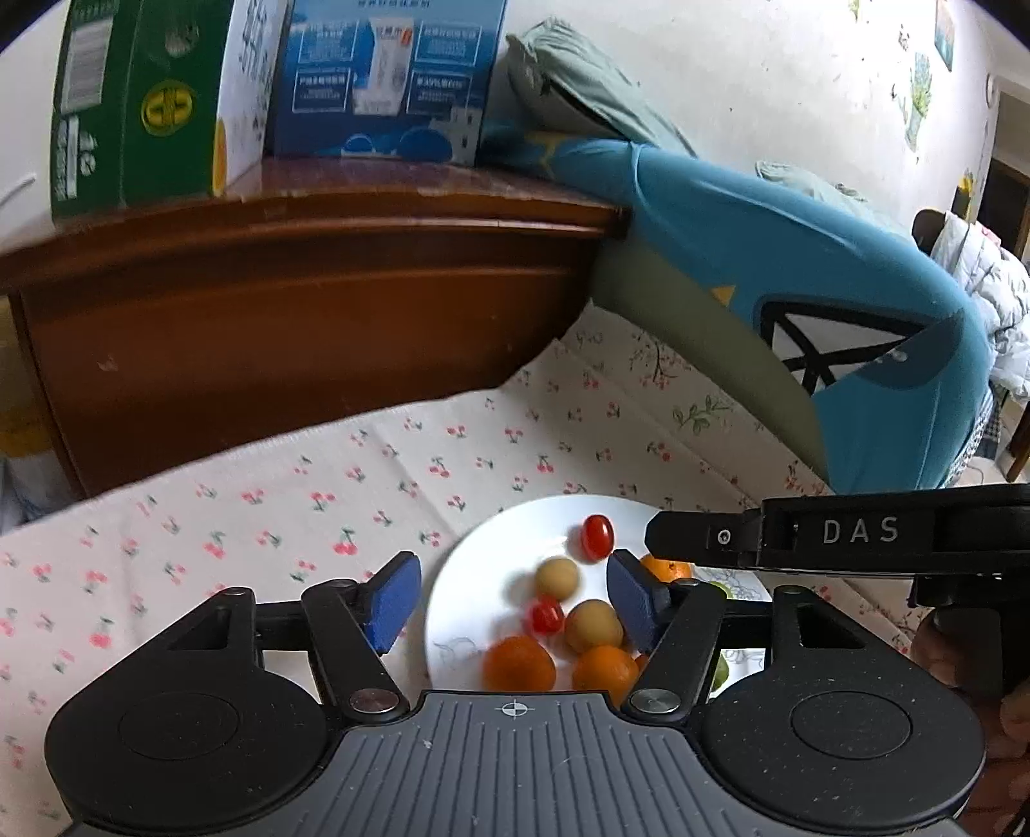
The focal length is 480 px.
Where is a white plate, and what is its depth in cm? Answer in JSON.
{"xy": [481, 594], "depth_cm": 23.9}
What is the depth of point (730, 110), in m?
0.76
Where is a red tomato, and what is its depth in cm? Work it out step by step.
Location: (595, 533)
Edge pixels: (597, 514), (597, 561)
Size in the image = 561 - 514 = 47 px
Real size ≈ 2.7 cm
Distance = focal length * real size / size in the image = 480 * 2.7 / 47 = 27.6 cm
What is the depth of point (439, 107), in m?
0.41
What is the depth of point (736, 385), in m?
0.31
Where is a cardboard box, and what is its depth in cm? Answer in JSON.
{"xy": [373, 76], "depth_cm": 38.3}
